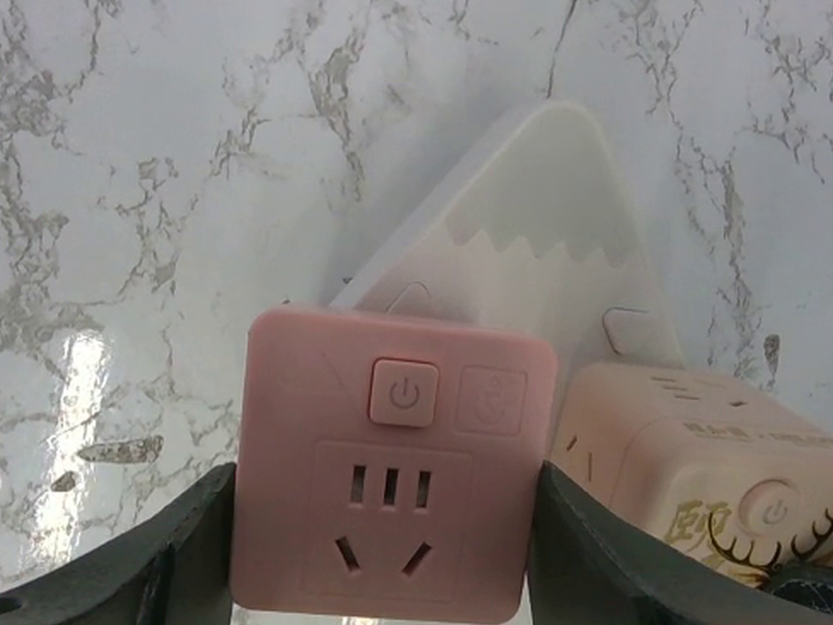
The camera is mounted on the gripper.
- To place a cup beside the plug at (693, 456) on the side away from the pink socket block at (393, 431), should it go right or left of the plug in the image?
- right
- In the camera image, the plug is absent from which side of the pink socket block at (393, 431): left or right?
- left
